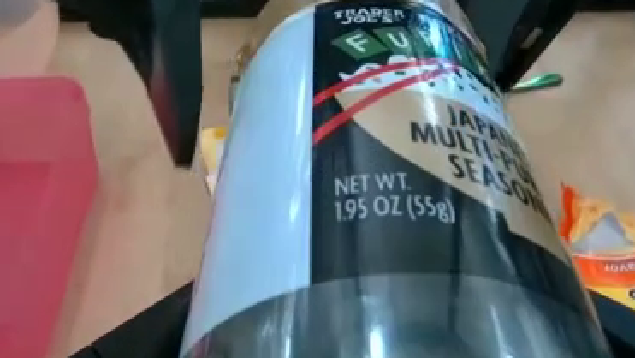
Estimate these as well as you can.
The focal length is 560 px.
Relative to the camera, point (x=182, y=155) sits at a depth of 4.9 in.
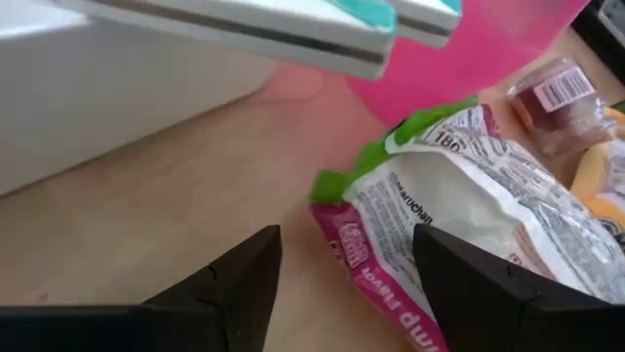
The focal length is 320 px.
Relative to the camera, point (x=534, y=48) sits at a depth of 4.2 in.
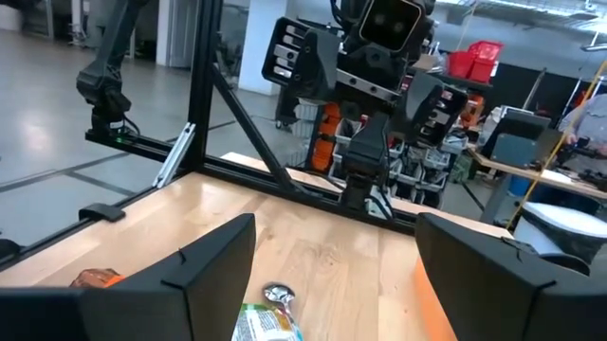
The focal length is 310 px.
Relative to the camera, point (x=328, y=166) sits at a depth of 105.6 in.
